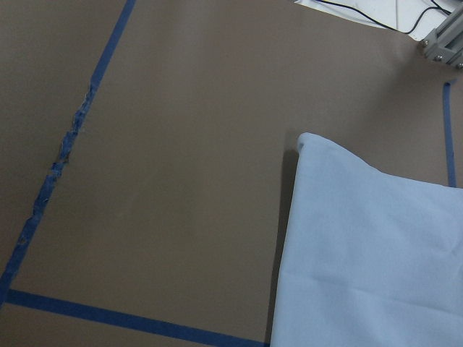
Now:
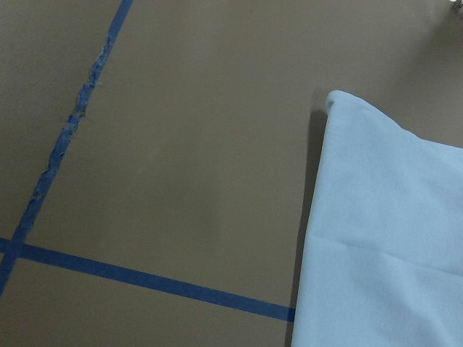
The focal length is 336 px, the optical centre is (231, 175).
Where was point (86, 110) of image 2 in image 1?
[69, 157]
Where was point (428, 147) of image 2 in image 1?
[395, 182]
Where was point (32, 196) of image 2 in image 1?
[18, 243]
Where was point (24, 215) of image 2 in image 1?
[9, 261]
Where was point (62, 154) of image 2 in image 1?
[46, 200]
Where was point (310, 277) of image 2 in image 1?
[283, 313]
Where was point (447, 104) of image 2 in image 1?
[412, 140]
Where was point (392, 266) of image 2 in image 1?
[361, 299]
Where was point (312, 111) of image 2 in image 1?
[285, 151]
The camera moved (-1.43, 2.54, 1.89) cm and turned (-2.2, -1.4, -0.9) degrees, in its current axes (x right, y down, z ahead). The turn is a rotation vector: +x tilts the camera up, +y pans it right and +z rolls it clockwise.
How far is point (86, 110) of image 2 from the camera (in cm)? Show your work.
Match in image 1: (69, 157)
Lens distortion: small
Without the rotation = (69, 157) rotated by (2.2, 1.4, 0.9) degrees = (79, 142)
Parallax in y = 142 - 110 = 32 px
Pixels from centre = 142 - 175 = -33 px
Depth = (focal length * move down - pixels from centre * move ahead) / parallax = (336 * 2.54 - (-33) * 1.89) / 32 = (853.44 - (-62.37)) / 32 = 915.81 / 32 = 28.6 cm
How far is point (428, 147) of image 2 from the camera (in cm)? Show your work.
Match in image 1: (395, 182)
Lens distortion: small
Without the rotation = (395, 182) rotated by (2.2, 1.4, 0.9) degrees = (405, 172)
Parallax in y = 172 - 147 = 25 px
Pixels from centre = 172 - 175 = -3 px
Depth = (focal length * move down - pixels from centre * move ahead) / parallax = (336 * 2.54 - (-3) * 1.89) / 25 = (853.44 - (-5.67)) / 25 = 859.11 / 25 = 34.4 cm
